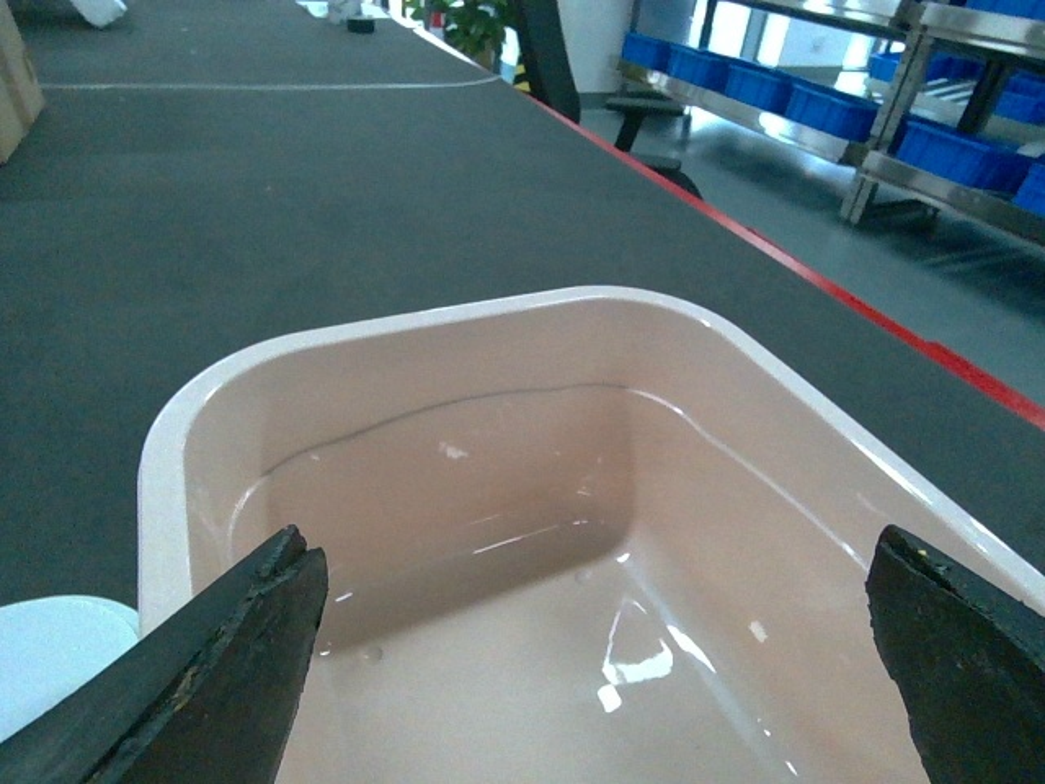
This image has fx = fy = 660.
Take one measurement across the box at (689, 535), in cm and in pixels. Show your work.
Actual size ≈ 25.3 cm
Endpoints: (139, 535), (991, 535)
Size in the image = 991 − 139 = 852 px
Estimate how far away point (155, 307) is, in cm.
55.1
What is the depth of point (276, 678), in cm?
8.4
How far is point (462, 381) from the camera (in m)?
0.292
